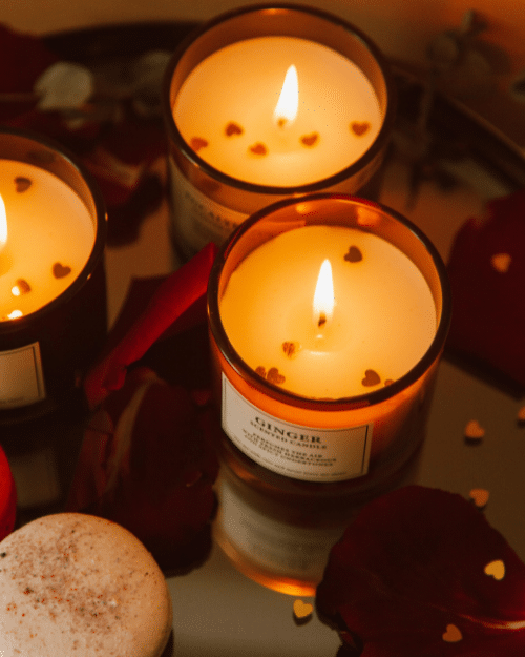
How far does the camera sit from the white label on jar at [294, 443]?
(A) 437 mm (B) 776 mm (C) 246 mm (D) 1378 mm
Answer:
(A) 437 mm
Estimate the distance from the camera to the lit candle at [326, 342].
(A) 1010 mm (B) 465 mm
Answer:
(B) 465 mm
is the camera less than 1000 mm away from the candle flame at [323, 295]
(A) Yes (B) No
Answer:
(A) Yes
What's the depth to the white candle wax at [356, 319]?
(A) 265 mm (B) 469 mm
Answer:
(B) 469 mm
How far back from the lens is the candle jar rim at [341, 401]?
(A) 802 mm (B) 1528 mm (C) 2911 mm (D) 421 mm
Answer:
(D) 421 mm
